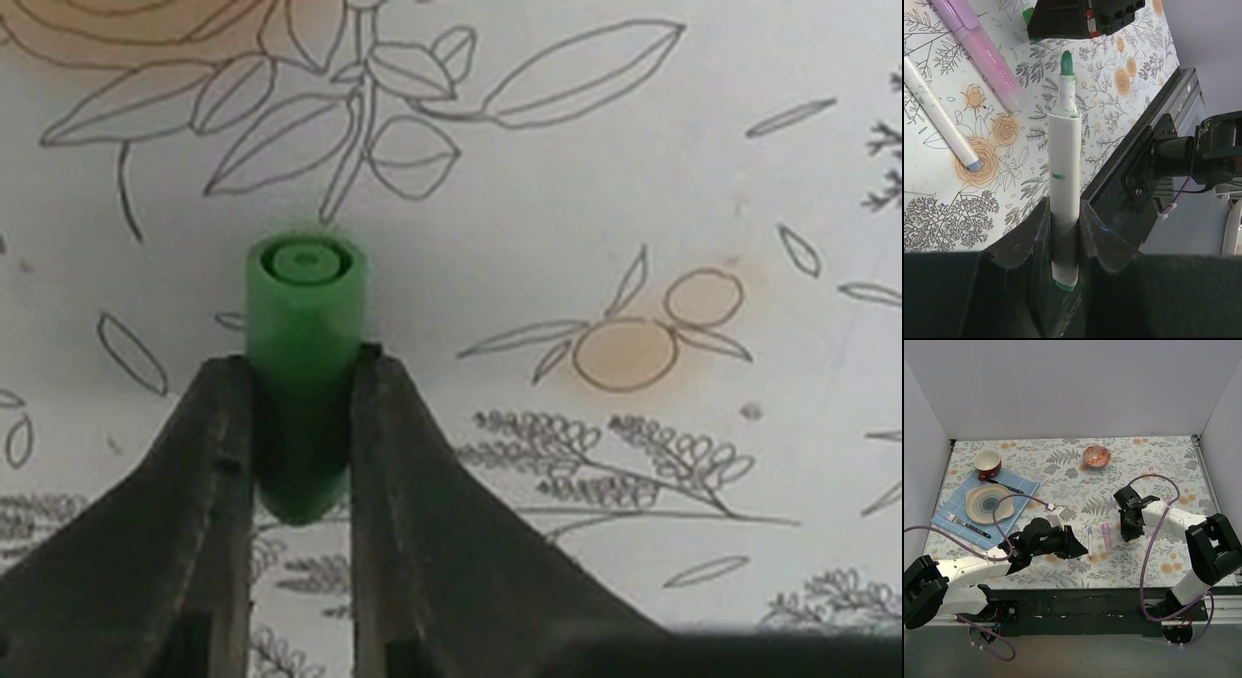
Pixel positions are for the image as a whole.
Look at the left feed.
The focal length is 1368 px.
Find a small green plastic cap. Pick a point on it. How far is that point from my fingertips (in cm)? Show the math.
Where the fingertips would meet: pixel (308, 388), depth ≈ 14.9 cm
Small green plastic cap: pixel (307, 321), depth ≈ 13.5 cm
Ahead = object depth - fingertip depth = 13.5 - 14.9 = -1.4 cm
Right of the fingertips ≈ 0.0 cm
Down from the fingertips ≈ -0.8 cm
Distance = √(ahead² + right² + down²) = √((-1.4)² + 0.0² + (-0.8)²) = 1.6 cm
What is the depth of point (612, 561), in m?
0.17
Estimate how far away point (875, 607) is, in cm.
17.8
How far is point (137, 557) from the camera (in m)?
0.09
